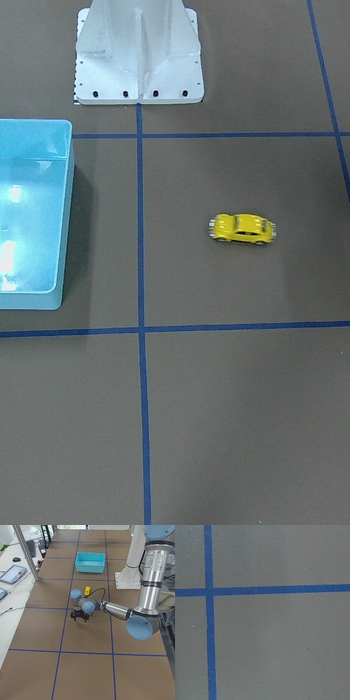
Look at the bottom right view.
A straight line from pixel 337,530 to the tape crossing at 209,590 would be 181 mm long.
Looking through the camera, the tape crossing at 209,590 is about 354 mm away.
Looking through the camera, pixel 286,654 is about 368 mm away.
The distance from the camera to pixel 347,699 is 379 mm.
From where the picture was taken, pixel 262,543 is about 369 mm away.
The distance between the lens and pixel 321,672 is 374 mm.
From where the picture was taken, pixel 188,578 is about 351 mm away.
